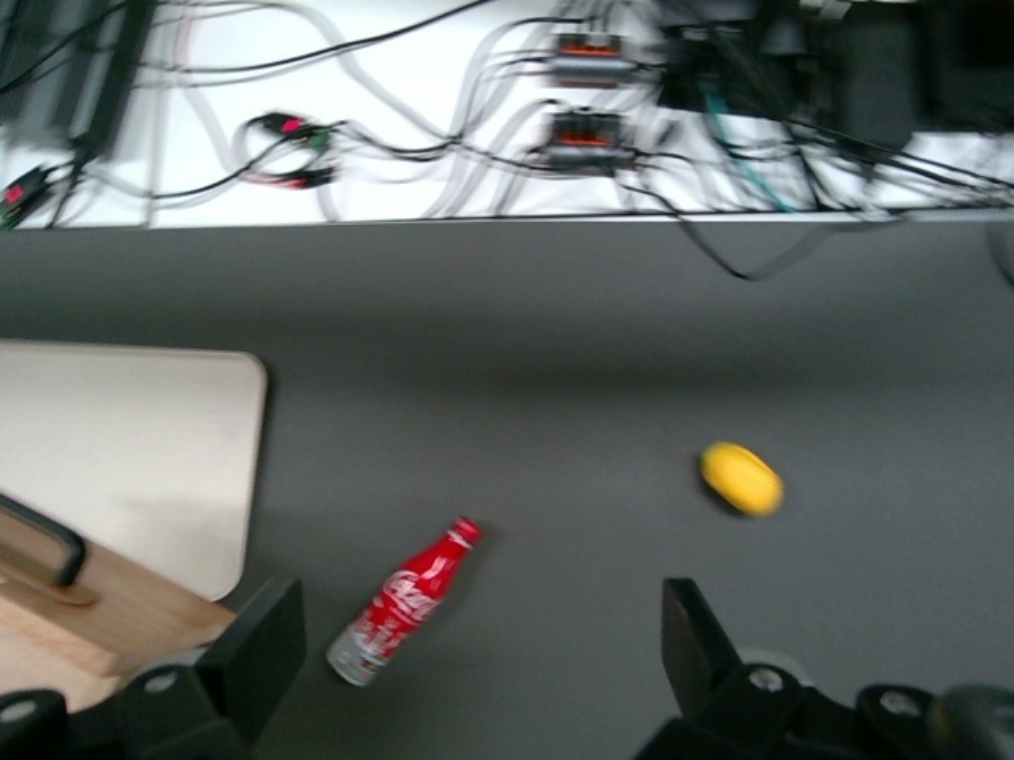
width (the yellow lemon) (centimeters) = 5.2
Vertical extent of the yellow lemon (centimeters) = 3.9
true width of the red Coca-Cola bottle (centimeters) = 5.0
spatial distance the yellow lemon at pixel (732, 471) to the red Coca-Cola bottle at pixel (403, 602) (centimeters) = 35.3
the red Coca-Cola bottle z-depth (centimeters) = 59.5
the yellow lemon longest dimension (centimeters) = 9.1
